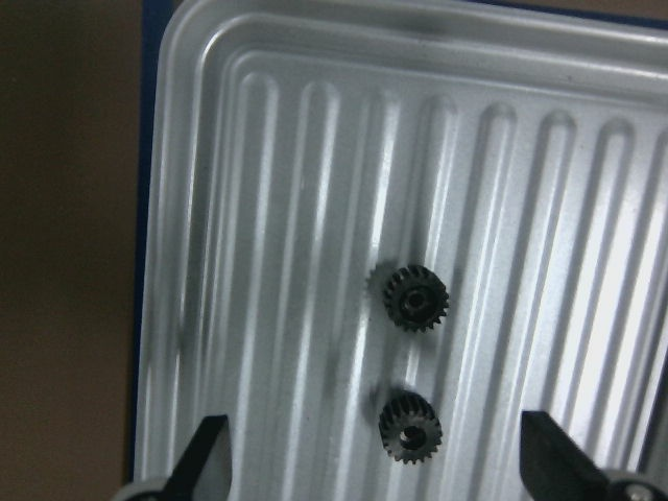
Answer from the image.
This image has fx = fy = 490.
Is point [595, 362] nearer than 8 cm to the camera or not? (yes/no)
No
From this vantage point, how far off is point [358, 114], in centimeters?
16.2 cm
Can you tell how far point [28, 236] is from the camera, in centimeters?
17.1 cm
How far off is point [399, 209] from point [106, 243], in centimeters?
10.3 cm
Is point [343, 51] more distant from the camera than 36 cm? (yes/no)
No
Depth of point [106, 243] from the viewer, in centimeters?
17.1 cm
